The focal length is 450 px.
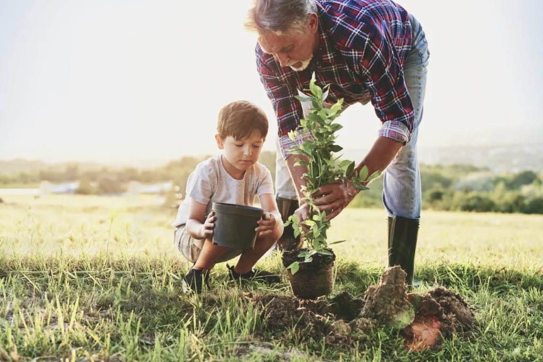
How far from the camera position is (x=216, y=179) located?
2740mm

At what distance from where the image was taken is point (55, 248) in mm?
3059

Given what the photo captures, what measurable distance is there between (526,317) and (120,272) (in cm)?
242

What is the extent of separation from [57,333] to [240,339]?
788 mm

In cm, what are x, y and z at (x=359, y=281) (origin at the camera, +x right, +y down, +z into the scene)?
(63, 72, 321)

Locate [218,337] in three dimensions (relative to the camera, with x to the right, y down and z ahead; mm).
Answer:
(-234, 694, 1986)

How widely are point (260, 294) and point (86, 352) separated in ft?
3.26

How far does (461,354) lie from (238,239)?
121 cm

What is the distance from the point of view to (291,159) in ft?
8.70

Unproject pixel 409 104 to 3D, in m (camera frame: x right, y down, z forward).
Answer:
(0.77, -0.43, 2.52)

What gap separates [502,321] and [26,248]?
3007mm

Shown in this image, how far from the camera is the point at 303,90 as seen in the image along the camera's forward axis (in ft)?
9.17

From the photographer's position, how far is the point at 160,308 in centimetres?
227

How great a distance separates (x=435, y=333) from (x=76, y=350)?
1.66 metres

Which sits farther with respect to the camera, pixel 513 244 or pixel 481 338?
pixel 513 244

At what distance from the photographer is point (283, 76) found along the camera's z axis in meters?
2.81

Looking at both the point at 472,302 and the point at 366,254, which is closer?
the point at 472,302

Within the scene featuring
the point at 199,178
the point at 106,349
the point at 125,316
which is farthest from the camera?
the point at 199,178

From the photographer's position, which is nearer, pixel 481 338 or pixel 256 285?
pixel 481 338

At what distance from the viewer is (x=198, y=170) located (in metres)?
2.72

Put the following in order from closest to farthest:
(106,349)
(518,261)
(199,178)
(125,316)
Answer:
(106,349) < (125,316) < (199,178) < (518,261)

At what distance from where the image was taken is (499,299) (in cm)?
290

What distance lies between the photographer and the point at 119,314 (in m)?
2.08
